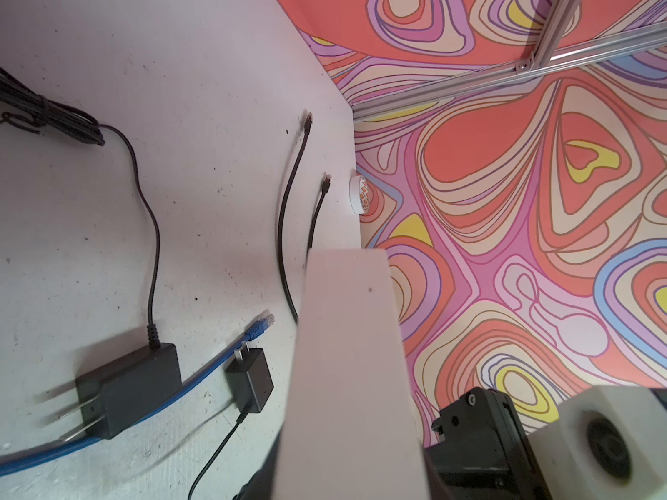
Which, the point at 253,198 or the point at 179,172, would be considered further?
the point at 253,198

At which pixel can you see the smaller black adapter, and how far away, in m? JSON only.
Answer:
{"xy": [251, 380], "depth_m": 0.279}

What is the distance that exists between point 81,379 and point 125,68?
20.4 centimetres

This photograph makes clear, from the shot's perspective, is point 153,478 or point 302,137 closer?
point 153,478

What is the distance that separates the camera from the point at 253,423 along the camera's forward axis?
319 mm

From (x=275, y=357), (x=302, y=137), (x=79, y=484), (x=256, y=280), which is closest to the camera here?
(x=79, y=484)

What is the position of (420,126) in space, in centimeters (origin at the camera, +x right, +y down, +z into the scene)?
(23.7, -31.2, 74.2)

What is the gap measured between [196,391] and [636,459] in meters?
0.282

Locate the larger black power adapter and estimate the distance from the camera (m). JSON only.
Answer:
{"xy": [128, 390], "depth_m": 0.180}

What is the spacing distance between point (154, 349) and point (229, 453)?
14.9 centimetres

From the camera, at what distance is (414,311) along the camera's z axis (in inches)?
29.06

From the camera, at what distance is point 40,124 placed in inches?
6.32

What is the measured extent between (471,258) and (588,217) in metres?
0.252

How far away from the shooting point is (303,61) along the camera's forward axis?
49.5 cm

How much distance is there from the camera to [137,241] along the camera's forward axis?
0.709 ft

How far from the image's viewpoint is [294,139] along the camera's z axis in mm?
448

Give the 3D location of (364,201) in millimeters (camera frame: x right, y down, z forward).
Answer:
(80, -115, 710)

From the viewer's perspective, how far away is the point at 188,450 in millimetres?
244

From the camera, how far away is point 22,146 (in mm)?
162
